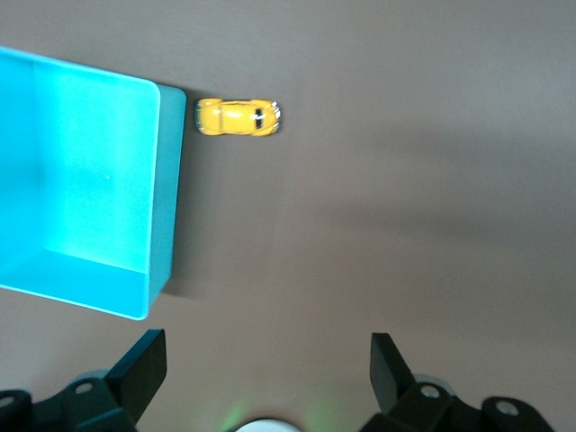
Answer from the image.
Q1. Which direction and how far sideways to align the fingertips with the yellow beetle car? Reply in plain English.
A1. Maybe 3.8 cm left.

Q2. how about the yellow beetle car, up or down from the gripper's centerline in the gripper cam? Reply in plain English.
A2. Up from the camera's view.

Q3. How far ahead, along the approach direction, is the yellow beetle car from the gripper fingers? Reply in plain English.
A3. 32.2 cm along the approach axis.

